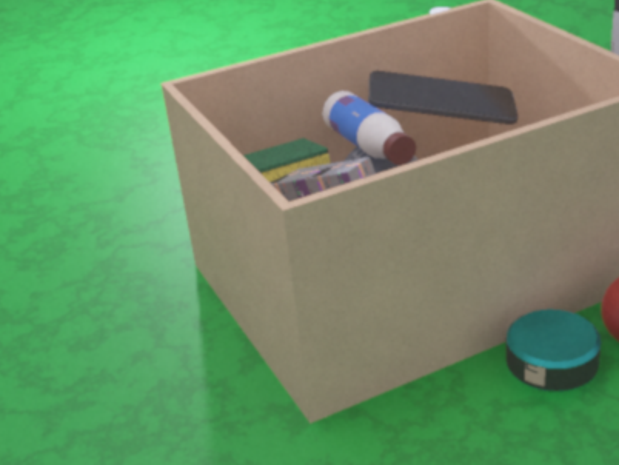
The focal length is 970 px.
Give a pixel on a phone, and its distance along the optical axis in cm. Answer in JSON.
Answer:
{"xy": [442, 97], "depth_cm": 99.3}

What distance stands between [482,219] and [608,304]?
15.2 cm

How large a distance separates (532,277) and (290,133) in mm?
318

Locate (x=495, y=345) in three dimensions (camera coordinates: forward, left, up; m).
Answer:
(0.922, -0.178, -0.109)

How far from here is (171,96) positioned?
95.4 centimetres

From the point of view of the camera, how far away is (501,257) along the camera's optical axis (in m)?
0.872

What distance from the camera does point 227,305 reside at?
1.014m

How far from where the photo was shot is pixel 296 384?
0.862 m

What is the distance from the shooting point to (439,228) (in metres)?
0.823

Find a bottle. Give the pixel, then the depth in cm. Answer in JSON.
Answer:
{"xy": [368, 128], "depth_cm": 94.0}

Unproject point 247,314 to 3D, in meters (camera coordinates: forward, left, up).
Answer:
(0.948, 0.060, -0.080)

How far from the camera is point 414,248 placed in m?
0.820

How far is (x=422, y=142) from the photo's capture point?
1147mm

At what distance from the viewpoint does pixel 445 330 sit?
2.895 feet
